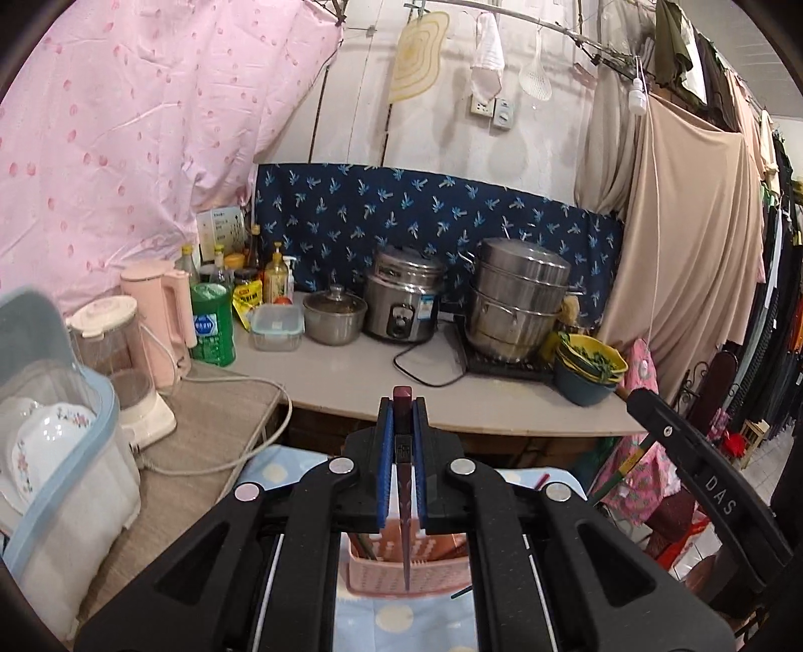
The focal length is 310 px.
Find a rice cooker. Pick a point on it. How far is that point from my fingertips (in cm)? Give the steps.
Where the fingertips would meet: pixel (402, 405), depth ≈ 13.1 cm
Rice cooker: pixel (402, 281), depth ≈ 86.1 cm
Ahead = object depth - fingertip depth = 86.1 - 13.1 = 73.0 cm
Right of the fingertips ≈ 0.1 cm
Down from the fingertips ≈ -15.8 cm
Total distance = √(ahead² + right² + down²) = √(73.0² + 0.1² + (-15.8)²) = 74.7 cm
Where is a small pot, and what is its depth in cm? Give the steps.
Position in the image: (332, 313)
Edges: (304, 317), (365, 313)
Span in the image = √((365 - 304)² + (317 - 313)²) = 61 px
Actual span ≈ 17.7 cm
Depth = focal length × actual span / span in the image = 310 × 17.7 / 61 = 90.0 cm
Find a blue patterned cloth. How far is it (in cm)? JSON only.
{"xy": [332, 213], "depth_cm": 105.4}
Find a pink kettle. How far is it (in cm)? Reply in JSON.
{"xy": [160, 288], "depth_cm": 45.2}
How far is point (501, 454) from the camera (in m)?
0.85
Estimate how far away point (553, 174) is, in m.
1.06
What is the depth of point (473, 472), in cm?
8.0
